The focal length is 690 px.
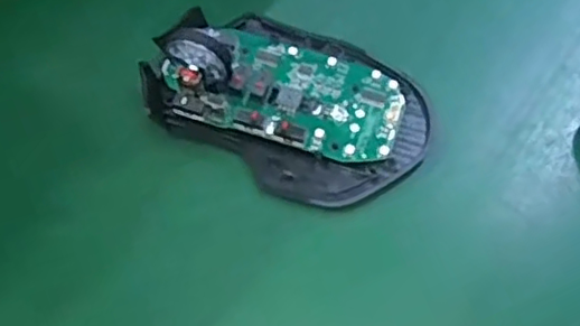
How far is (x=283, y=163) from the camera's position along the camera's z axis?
0.270m

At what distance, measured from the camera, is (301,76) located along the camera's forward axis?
0.934 feet

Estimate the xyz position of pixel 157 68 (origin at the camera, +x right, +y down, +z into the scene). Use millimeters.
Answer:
(-55, -39, 286)

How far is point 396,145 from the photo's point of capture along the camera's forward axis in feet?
0.895

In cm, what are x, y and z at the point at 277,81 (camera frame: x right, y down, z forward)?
(-0.5, -3.4, 28.3)

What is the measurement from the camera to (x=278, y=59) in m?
0.289

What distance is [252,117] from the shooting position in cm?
26.7

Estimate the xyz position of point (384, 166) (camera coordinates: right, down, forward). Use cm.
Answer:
(3.7, 0.1, 27.1)

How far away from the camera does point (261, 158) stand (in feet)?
0.891

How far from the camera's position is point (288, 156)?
10.65 inches

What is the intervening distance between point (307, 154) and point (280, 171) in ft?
0.042

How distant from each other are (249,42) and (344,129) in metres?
0.059

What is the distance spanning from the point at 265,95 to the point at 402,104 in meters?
0.056

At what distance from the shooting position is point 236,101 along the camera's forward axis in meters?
0.275

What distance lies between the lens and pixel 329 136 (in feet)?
0.891

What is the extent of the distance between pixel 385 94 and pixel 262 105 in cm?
5.1
